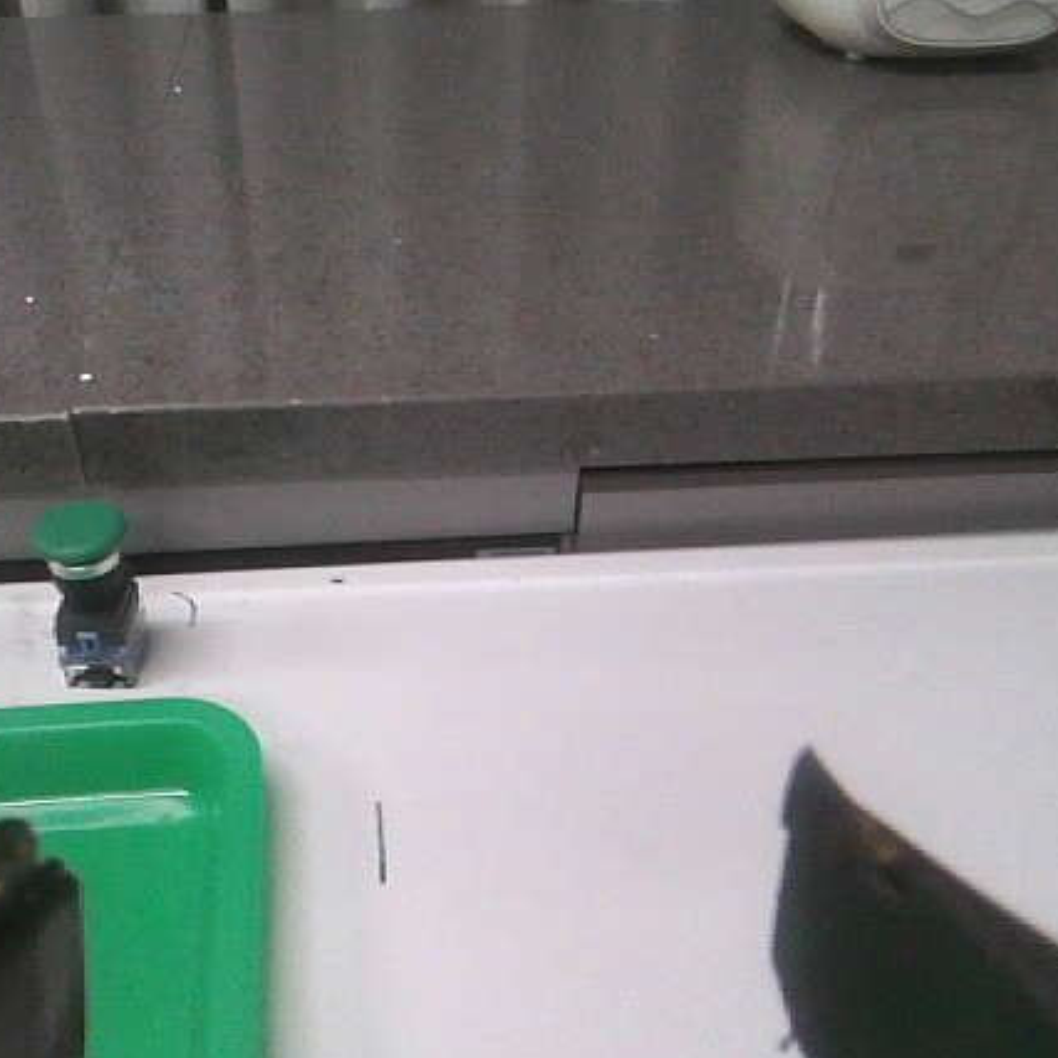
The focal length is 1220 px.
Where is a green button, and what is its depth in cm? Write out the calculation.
Position in the image: (80, 531)
Edge pixels: (33, 533), (125, 533)
Apparent size = 125 − 33 = 92 px
Physical size ≈ 3.7 cm
Distance = focal length × physical size ÷ apparent size = 1220 × 3.7 ÷ 92 = 49.1 cm
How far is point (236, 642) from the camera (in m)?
0.551
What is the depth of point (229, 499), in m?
0.572
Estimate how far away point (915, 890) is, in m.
0.093
